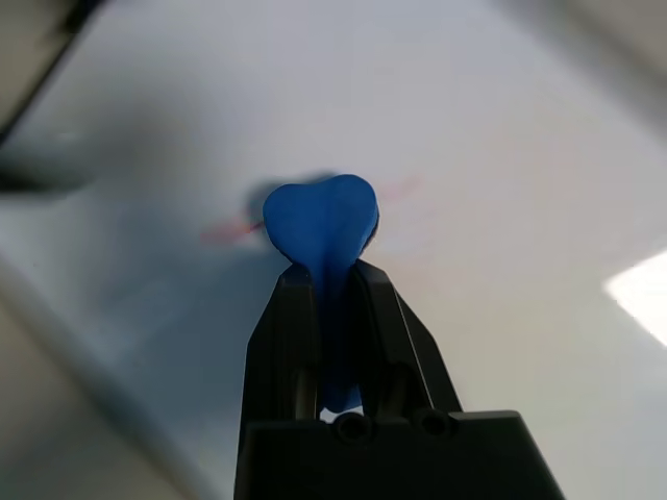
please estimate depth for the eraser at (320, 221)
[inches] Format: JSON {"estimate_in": 5.5}
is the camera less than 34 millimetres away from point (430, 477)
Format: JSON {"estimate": false}
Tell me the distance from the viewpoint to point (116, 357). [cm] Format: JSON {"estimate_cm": 17.6}
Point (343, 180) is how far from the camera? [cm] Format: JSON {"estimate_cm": 16.3}
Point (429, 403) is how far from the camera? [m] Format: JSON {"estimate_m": 0.082}
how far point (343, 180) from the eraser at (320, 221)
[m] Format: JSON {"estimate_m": 0.030}
